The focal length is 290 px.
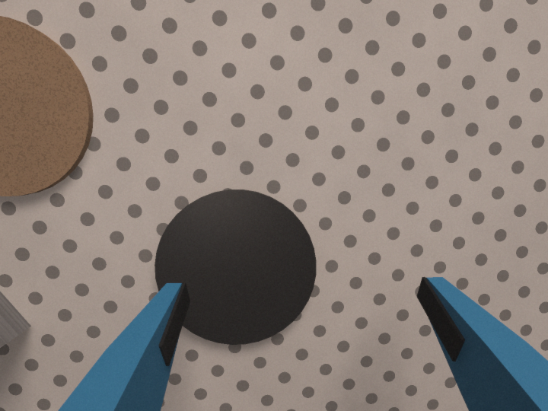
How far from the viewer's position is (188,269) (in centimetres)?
15.6

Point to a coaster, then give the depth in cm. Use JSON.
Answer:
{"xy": [238, 266], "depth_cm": 15.7}

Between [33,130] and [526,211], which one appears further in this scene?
[526,211]

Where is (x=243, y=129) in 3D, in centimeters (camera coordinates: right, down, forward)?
(-1.6, -4.0, 15.2)

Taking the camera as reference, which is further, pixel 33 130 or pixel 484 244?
pixel 484 244

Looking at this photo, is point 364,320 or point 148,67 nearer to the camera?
point 148,67

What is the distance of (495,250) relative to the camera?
0.554ft

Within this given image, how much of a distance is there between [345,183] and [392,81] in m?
0.06

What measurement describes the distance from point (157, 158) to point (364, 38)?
0.12m

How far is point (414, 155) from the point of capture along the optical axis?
0.521 ft

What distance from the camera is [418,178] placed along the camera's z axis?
16.1cm

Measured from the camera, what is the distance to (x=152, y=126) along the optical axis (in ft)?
0.49

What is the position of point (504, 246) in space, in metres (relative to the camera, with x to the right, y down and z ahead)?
(0.134, 0.024, 0.169)

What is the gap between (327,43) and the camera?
0.488 ft

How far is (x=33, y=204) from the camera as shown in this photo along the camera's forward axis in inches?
5.93

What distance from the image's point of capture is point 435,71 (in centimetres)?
15.4

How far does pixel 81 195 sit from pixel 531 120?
0.25 meters

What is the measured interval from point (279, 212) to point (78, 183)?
10.6 centimetres
